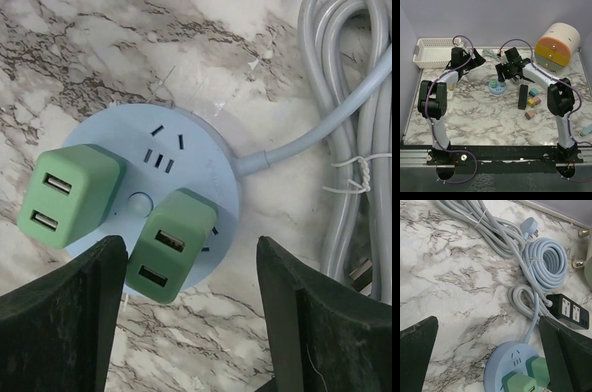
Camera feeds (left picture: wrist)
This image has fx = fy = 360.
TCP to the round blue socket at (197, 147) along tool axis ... 5 centimeters
